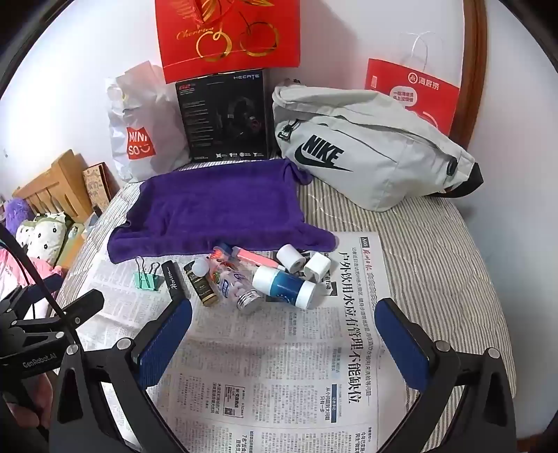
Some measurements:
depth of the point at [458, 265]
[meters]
0.293 m
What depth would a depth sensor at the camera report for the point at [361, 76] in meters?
0.400 m
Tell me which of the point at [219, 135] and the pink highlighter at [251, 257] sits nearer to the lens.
the pink highlighter at [251, 257]
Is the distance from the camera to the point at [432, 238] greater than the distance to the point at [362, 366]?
yes
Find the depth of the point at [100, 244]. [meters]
0.348 m
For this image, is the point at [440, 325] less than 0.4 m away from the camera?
yes
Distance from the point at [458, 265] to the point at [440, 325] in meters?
0.138 m
